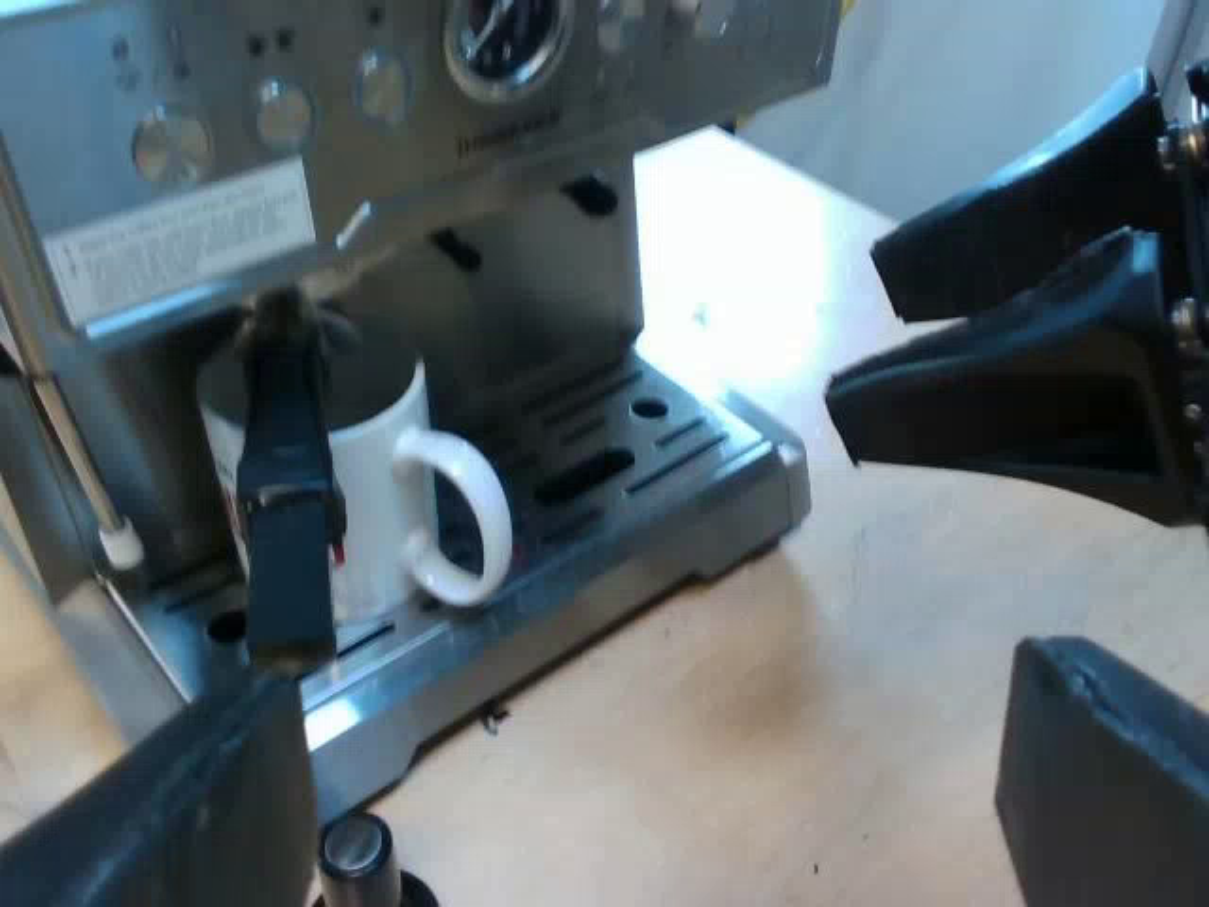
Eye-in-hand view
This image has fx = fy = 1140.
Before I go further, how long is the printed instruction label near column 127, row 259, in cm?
6.8 cm.

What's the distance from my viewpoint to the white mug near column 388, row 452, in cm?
41.0 cm.

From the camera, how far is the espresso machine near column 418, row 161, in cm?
33.4 cm.

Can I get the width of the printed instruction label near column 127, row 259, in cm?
2.3 cm.

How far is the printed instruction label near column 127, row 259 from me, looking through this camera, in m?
0.291 m.

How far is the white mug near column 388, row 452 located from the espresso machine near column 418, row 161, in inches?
4.5 in.

